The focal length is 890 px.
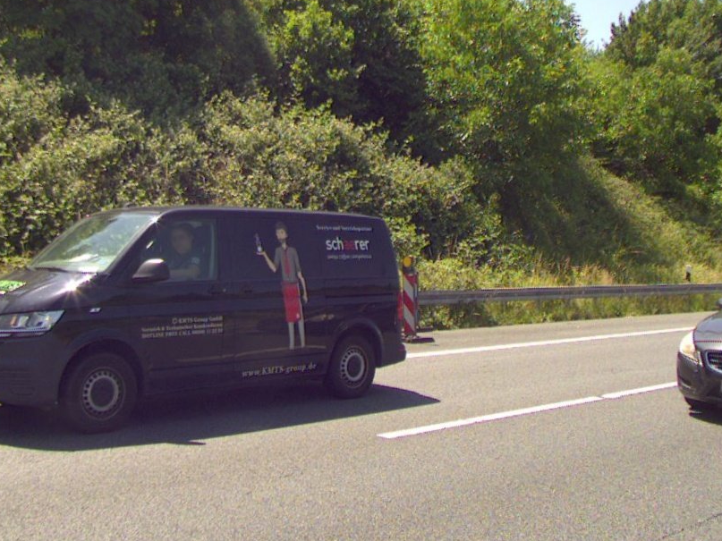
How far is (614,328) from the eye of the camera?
63.5 ft

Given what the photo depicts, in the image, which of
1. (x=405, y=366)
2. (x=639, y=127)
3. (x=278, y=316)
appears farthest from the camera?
(x=639, y=127)

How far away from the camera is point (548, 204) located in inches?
1294

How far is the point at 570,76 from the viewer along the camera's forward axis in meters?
29.6

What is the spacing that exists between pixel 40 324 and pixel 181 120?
16.8 metres

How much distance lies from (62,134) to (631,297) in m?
15.9

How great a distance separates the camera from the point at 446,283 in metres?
20.4

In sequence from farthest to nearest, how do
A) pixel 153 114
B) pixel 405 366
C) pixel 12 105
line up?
pixel 153 114, pixel 12 105, pixel 405 366

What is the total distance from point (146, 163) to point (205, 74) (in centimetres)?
545

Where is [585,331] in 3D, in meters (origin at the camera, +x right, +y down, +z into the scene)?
(4.42, 1.17, 18.29)

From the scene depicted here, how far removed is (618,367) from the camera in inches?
490

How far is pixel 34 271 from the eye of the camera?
7796 mm

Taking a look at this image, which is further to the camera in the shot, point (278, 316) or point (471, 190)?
point (471, 190)

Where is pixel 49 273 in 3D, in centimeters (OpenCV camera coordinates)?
(-276, 3, 763)

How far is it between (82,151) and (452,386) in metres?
12.0

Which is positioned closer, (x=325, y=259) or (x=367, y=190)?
(x=325, y=259)

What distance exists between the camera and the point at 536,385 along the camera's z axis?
10537 mm

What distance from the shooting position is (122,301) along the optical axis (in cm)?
733

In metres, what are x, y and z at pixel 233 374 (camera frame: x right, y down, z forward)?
(-1.19, 0.93, 8.19)

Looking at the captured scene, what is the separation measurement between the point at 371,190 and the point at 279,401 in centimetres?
1627

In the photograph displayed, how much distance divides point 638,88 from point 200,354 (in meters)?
37.6

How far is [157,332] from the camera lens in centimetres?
754

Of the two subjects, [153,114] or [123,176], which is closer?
[123,176]
